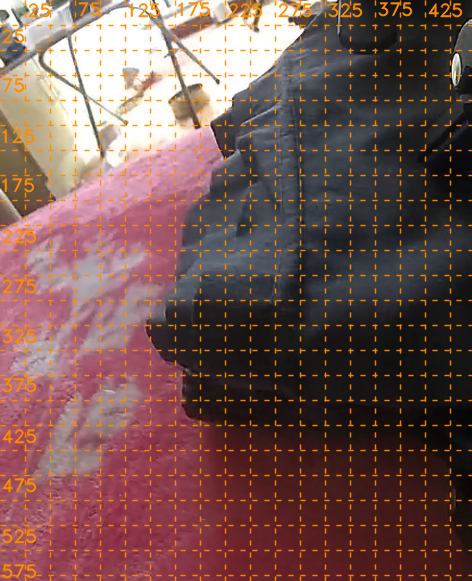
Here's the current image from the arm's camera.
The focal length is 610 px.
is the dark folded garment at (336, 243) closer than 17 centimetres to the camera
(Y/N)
Y
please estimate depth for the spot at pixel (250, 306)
12.4 centimetres
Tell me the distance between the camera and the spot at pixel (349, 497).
14.7 centimetres
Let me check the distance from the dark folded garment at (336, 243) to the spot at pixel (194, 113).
180.2 centimetres
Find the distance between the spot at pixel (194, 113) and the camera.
184.1 centimetres
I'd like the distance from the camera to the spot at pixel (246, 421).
17.3 centimetres
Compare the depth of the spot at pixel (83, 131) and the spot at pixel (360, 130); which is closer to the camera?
The spot at pixel (360, 130)
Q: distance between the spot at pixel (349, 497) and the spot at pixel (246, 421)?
4.0 centimetres
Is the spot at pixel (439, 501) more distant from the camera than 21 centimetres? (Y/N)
N
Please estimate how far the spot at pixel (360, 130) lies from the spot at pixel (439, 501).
9.9 centimetres
